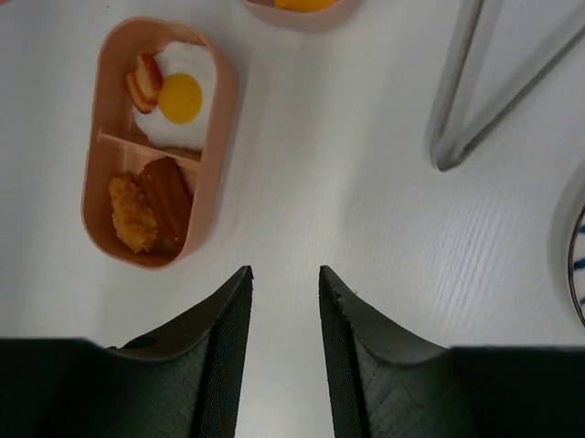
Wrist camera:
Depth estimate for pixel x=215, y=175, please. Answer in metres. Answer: 0.294 m from the camera.
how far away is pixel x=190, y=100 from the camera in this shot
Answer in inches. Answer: About 11.3 in.
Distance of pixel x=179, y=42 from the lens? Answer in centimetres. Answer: Roughly 28.4 cm from the viewpoint.
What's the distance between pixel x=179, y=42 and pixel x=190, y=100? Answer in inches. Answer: They're about 1.9 in apart.
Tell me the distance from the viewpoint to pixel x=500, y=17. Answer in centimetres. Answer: It's about 24.2 cm away.
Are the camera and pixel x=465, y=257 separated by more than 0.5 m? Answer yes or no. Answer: no
